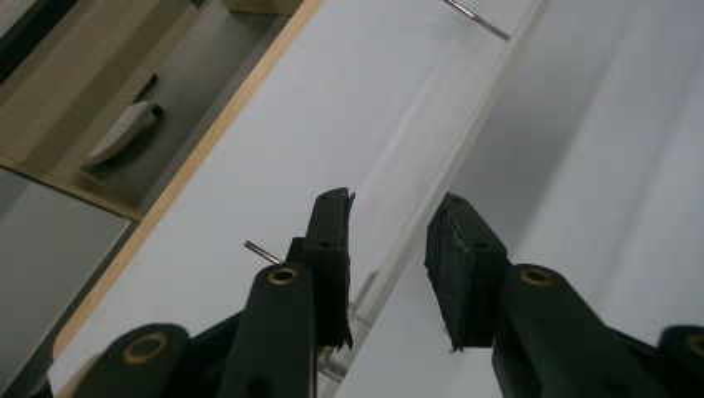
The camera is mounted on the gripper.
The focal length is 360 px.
i need the depth for the surface at (263, 249)
Answer:
0.353 meters
the surface at (178, 315) further than 0.19 meters from cam
Answer:
Yes
Along the optical axis, what's the offset from the surface at (651, 252) to the surface at (122, 221)?
Answer:
1.150 meters
Can you tell if the surface at (226, 145) is more than 0.2 meters away from the camera?
Answer:
Yes
Which of these is closer to the viewer: the surface at (123, 234) or the surface at (631, 191)?
Answer:
The surface at (631, 191)
Q: distance between the surface at (123, 234) and the surface at (122, 221)?
Answer:
0.055 meters
